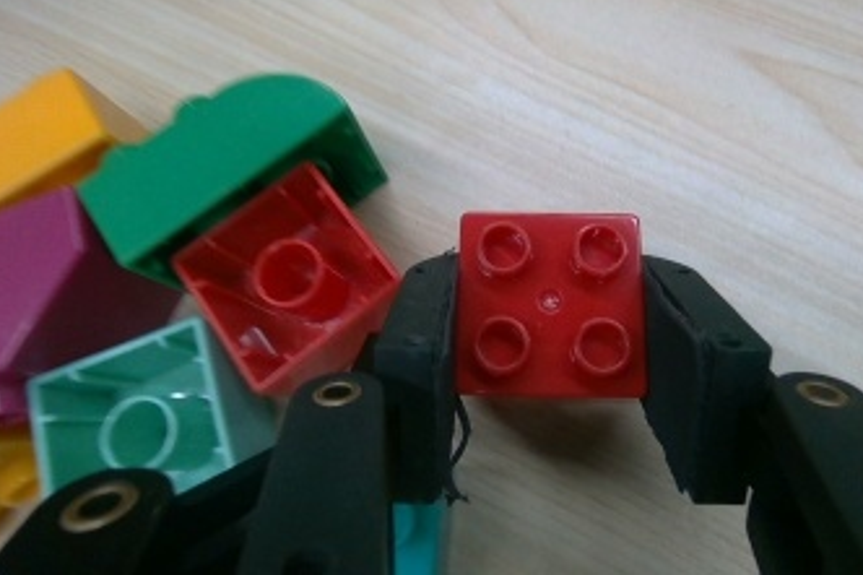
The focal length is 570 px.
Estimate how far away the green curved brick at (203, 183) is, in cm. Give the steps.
Physical span ≈ 4.9 cm
Edges: (102, 231), (352, 115)
Span in pixels = √((352 − 102)² + (231 − 115)²) = 276 px
Depth = focal length × physical span / span in pixels = 570 × 4.9 / 276 = 10.1 cm
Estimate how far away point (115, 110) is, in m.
0.12
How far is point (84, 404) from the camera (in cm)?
10.4
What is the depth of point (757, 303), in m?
0.12
